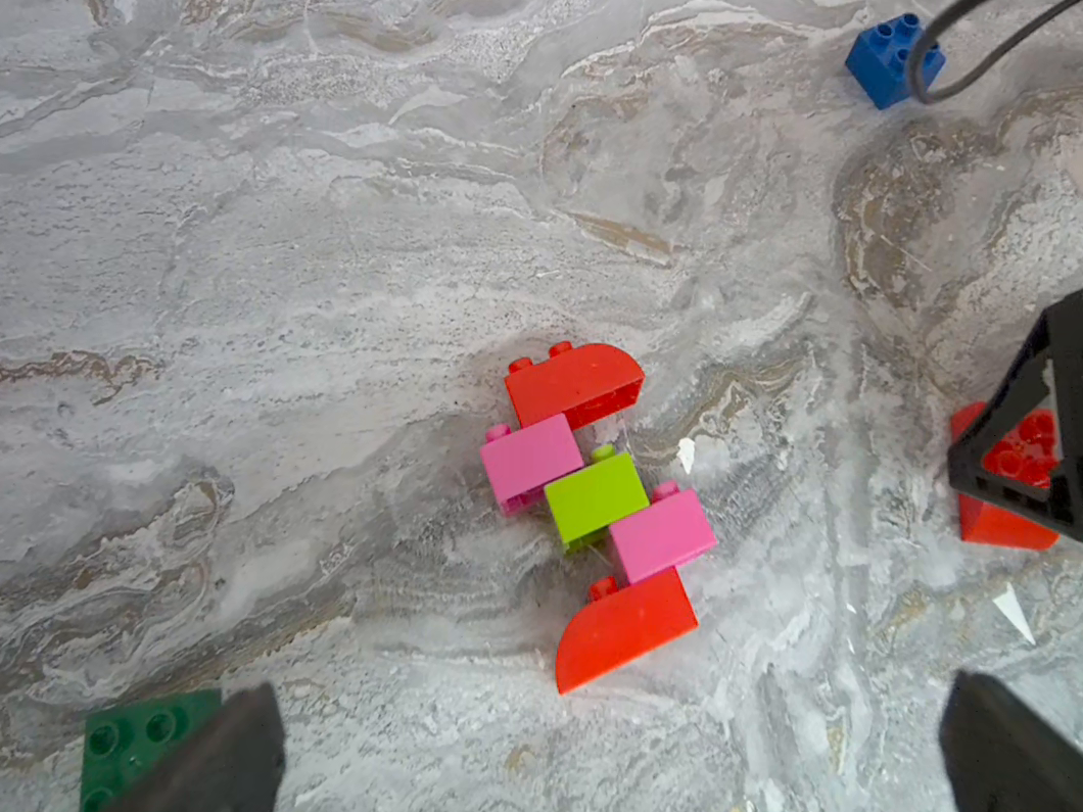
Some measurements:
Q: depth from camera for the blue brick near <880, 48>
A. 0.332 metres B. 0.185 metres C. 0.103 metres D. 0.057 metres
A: A. 0.332 metres
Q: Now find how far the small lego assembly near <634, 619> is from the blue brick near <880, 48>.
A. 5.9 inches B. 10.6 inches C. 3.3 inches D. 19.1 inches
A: B. 10.6 inches
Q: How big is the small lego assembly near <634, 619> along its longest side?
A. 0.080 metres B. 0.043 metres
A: B. 0.043 metres
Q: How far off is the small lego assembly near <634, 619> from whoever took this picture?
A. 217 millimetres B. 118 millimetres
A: A. 217 millimetres
